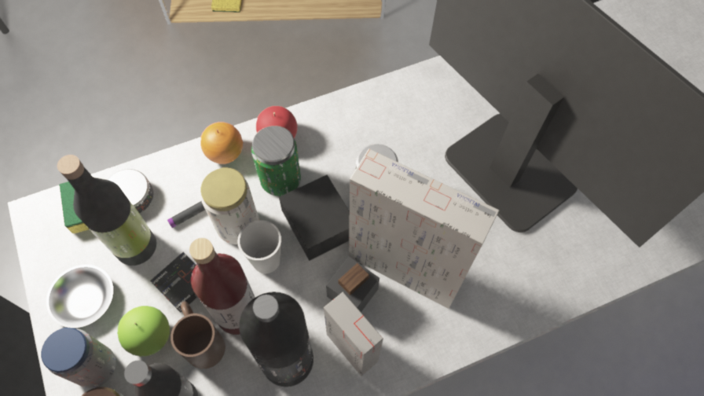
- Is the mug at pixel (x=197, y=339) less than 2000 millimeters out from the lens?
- Yes.
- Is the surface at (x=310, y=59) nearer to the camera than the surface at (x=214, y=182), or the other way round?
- The surface at (x=214, y=182).
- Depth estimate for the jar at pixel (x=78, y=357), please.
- 901 millimeters.
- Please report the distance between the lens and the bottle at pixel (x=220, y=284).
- 860 millimeters.
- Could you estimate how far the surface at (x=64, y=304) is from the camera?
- 1063 millimeters.
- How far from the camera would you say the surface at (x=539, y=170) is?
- 1182 millimeters.
